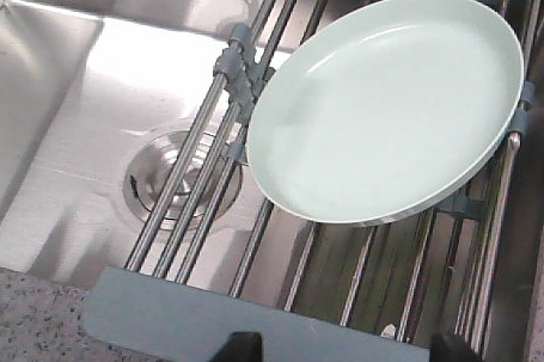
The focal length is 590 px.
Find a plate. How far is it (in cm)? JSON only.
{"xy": [385, 104], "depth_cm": 38.5}
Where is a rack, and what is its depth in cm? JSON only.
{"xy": [316, 360], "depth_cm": 24.7}
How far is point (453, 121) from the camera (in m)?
0.351
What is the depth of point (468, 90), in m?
0.356
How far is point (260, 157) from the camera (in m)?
0.379
